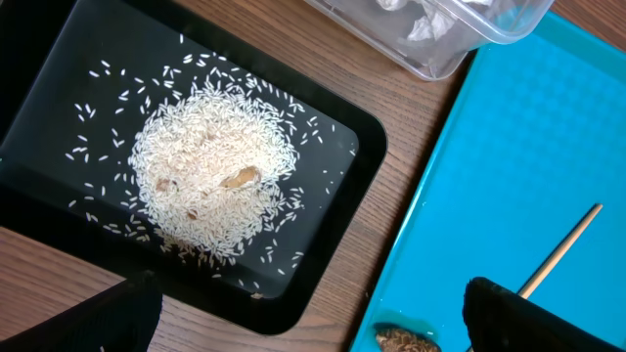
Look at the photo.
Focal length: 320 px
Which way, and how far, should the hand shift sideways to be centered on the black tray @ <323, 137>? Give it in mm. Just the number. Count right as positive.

8

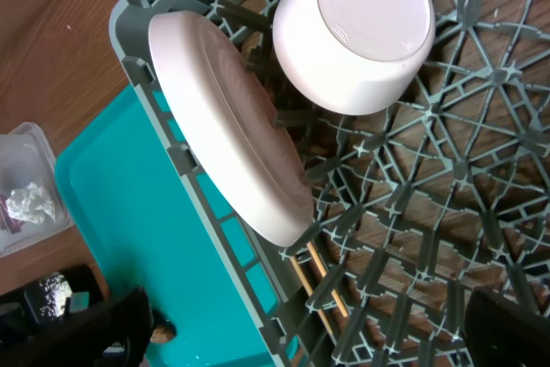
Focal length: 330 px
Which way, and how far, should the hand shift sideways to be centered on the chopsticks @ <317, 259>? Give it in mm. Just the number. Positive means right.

10

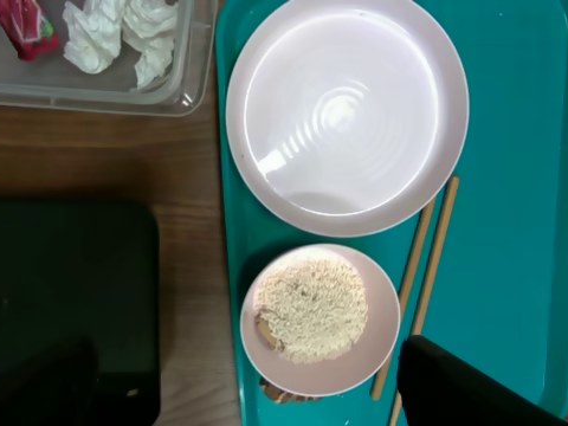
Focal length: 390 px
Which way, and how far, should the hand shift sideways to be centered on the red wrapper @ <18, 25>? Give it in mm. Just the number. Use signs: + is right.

-152

